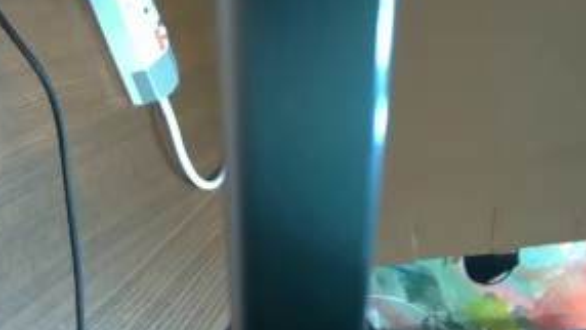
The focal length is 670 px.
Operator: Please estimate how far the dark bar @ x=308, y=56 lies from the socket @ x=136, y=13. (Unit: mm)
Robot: 501 mm
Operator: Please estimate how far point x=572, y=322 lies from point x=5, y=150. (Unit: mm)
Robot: 2476 mm
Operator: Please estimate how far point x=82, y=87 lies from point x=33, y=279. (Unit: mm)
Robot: 147 mm
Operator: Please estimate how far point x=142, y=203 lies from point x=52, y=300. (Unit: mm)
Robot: 127 mm
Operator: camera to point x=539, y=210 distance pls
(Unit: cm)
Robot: 92.9 cm
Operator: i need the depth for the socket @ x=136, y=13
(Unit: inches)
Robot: 20.5 in
